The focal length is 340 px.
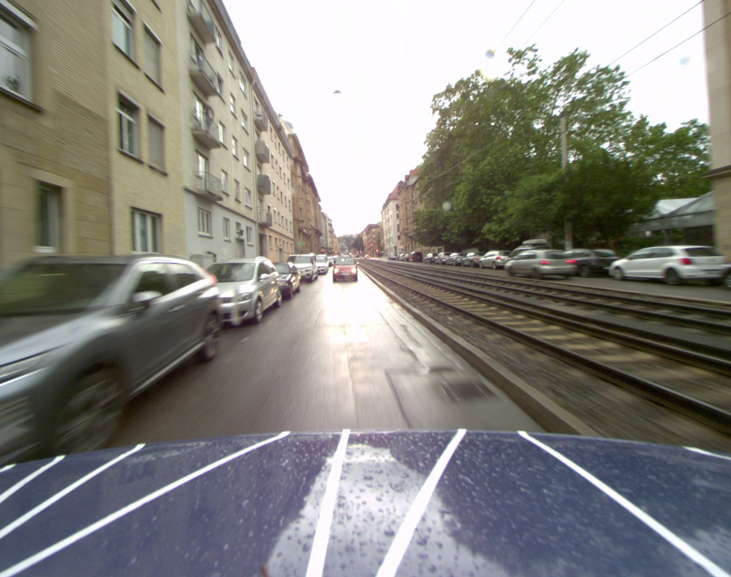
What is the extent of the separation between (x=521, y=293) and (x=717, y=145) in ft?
36.2

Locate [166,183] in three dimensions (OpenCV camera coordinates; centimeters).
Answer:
(-760, -397, 1227)

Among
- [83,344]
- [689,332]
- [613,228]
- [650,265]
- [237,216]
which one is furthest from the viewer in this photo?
[613,228]

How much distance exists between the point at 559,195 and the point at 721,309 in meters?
17.2

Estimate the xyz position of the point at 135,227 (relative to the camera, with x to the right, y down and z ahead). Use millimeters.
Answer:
(-7607, -2009, 10723)

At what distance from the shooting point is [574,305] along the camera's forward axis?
1108 cm

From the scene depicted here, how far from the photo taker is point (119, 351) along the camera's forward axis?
10.00 ft

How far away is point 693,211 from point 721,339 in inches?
668

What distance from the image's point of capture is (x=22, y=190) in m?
6.59

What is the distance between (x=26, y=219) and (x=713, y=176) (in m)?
24.1

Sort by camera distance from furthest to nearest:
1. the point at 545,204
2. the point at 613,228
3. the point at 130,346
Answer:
the point at 545,204
the point at 613,228
the point at 130,346

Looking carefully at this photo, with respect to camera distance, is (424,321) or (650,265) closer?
(424,321)

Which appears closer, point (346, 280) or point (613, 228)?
point (346, 280)

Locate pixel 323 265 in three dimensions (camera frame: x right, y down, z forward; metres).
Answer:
(-3.83, -2.03, 29.79)

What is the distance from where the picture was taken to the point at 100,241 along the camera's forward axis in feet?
29.2

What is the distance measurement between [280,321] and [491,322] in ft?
18.0

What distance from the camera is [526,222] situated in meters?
25.7

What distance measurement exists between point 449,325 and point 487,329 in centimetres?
88

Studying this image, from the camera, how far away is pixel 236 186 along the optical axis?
20.9 metres

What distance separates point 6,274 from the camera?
6361mm

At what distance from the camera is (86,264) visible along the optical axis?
27.6 feet

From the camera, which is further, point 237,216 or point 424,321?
point 237,216

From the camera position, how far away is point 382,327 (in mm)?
8968
